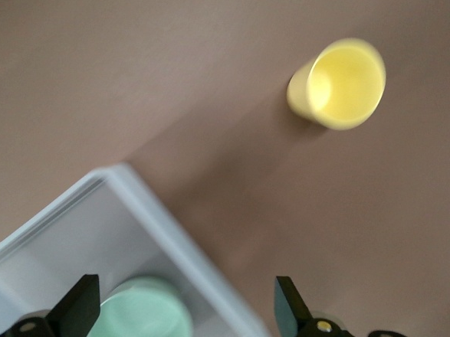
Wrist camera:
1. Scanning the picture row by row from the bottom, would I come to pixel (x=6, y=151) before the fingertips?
no
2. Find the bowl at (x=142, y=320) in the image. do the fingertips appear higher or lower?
higher
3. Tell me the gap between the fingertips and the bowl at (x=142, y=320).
26.7 cm
